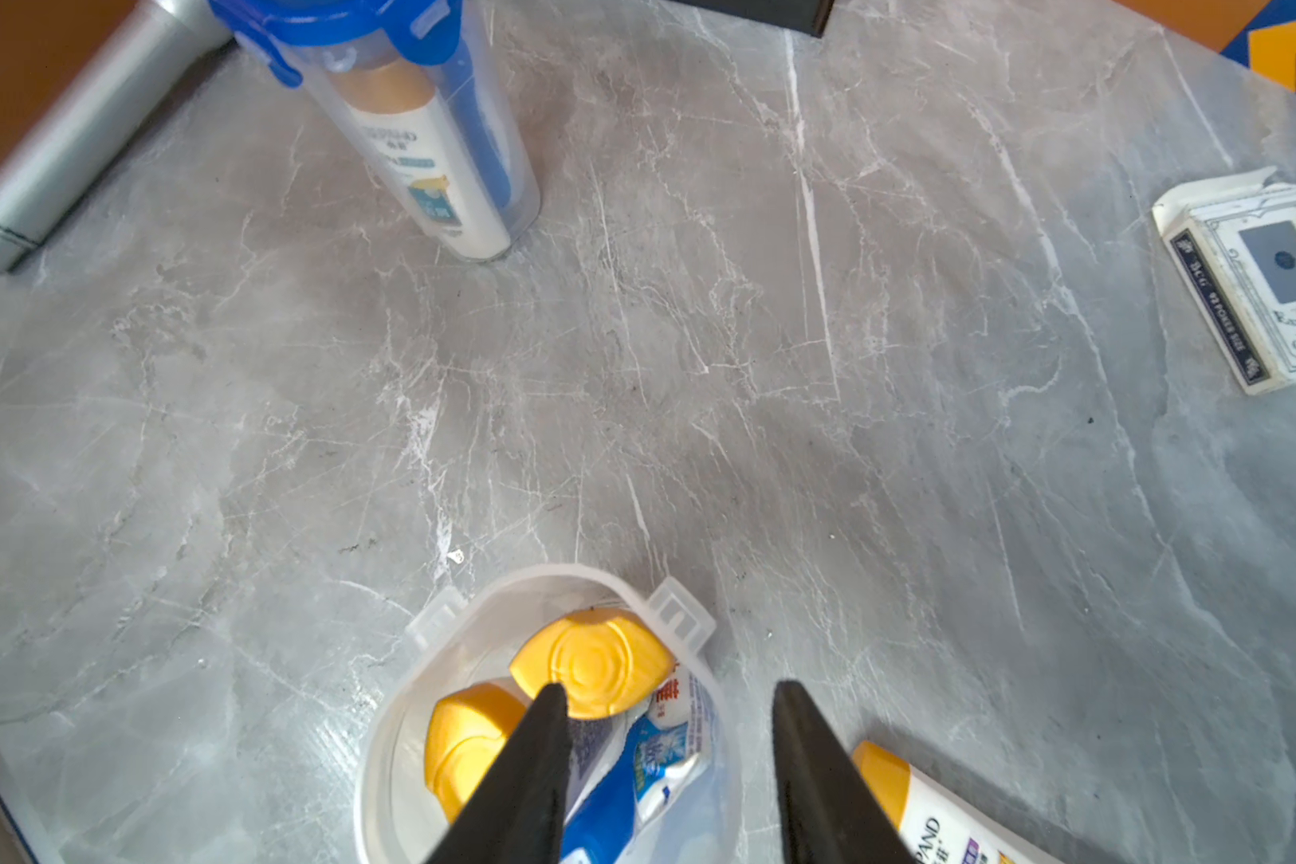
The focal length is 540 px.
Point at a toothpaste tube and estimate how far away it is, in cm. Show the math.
Location: (663, 760)
Edges: (607, 772), (663, 813)
Apparent span = √((663 - 607)² + (813 - 772)²) = 69 px
Actual span ≈ 2.0 cm
Depth = focal length × actual span / apparent span = 540 × 2.0 / 69 = 15.7 cm
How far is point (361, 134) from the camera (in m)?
0.226
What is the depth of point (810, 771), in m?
0.073
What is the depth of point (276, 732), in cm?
24.4
